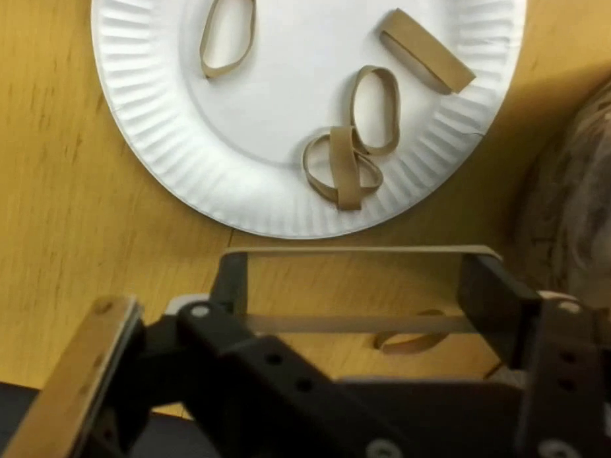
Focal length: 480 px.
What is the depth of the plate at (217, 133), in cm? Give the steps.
True span ≈ 21.5 cm
Opposite edges: (111, 110), (497, 110)
Span in pixels = 497 - 111 = 386 px
Depth = focal length × true span / span in pixels = 480 × 21.5 / 386 = 26.7 cm
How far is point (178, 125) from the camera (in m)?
0.28
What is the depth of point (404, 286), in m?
0.34
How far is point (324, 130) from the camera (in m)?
0.28
